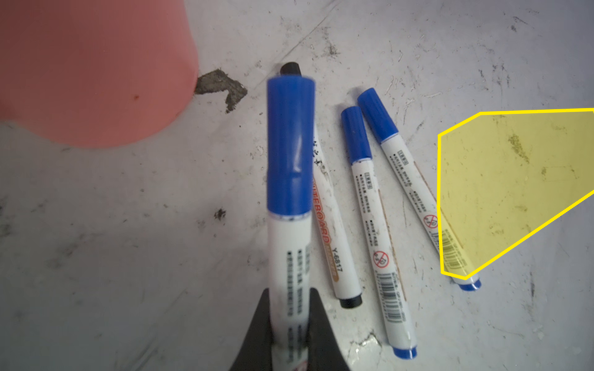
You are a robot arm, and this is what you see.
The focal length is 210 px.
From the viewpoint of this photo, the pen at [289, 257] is 61 mm away.
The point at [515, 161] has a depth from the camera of 181 mm.
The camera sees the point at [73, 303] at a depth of 91 mm.
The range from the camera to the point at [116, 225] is 101 mm.
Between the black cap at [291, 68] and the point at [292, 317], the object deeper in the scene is the black cap at [291, 68].
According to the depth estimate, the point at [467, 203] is 158 mm from the camera.
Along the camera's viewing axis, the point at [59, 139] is 97 mm out.
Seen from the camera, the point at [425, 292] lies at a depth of 134 mm.
